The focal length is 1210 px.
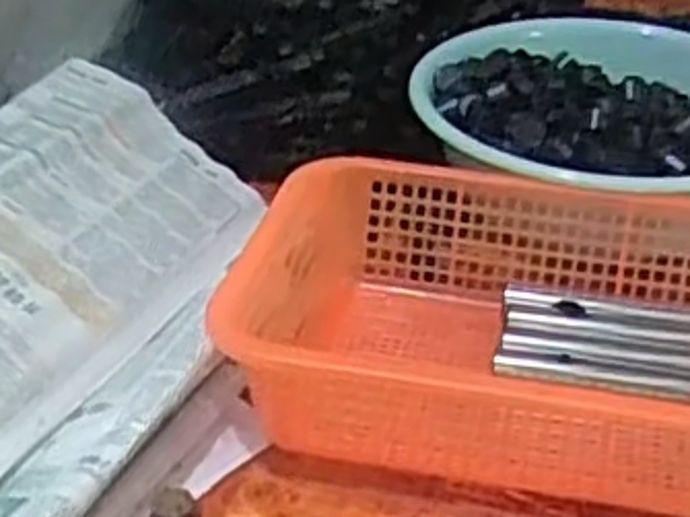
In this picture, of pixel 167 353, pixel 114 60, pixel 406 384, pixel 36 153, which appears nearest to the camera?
pixel 406 384

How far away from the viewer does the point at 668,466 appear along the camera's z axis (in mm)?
628

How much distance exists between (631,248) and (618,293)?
0.032 meters

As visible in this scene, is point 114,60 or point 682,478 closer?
point 682,478

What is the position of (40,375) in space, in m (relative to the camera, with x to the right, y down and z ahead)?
(-0.168, 0.065, 0.671)

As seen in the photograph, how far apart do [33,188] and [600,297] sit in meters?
0.374

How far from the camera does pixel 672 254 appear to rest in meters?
0.800

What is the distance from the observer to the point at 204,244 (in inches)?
31.64

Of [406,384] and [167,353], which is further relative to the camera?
[167,353]

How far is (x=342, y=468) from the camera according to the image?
684mm

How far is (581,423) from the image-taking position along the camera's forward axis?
0.616 m

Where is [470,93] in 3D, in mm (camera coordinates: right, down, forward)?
(95, -125, 910)

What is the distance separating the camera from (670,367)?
28.92 inches

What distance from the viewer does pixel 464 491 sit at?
0.676m

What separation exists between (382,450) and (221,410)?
103mm

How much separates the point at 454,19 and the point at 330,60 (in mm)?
125

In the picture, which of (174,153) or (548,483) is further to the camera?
(174,153)

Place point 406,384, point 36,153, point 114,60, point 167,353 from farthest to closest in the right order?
point 114,60 > point 36,153 > point 167,353 > point 406,384

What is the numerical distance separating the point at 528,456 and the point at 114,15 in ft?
1.886

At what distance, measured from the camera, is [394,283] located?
32.99 inches

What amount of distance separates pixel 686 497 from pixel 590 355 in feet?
0.412

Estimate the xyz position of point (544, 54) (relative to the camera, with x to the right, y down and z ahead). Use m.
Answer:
(0.166, -0.169, 0.996)

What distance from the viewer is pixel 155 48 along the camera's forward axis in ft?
3.380
